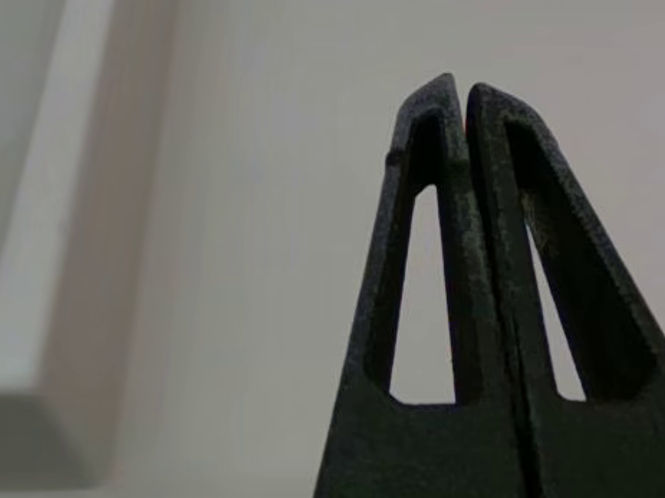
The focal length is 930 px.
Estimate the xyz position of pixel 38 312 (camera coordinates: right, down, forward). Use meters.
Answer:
(-0.069, 0.014, 0.226)

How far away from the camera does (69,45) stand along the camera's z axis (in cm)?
27.4

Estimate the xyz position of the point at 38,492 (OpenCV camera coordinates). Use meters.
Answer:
(-0.077, 0.064, 0.256)

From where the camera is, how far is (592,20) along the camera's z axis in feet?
1.101

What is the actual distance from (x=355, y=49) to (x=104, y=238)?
12.3 centimetres

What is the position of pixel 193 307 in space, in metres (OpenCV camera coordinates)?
(-0.041, 0.017, 0.283)

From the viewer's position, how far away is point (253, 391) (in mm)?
268

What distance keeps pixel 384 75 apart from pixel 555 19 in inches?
2.80

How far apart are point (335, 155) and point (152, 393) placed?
0.097 meters

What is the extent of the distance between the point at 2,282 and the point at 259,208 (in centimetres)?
9.2

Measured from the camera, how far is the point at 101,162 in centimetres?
26.5

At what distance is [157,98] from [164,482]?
130 mm

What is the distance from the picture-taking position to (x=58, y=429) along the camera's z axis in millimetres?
229

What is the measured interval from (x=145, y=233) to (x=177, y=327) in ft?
0.116

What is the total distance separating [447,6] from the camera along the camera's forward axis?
0.343m

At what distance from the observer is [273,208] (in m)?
0.300

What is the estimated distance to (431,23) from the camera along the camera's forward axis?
1.109ft

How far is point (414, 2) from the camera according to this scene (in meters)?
0.345
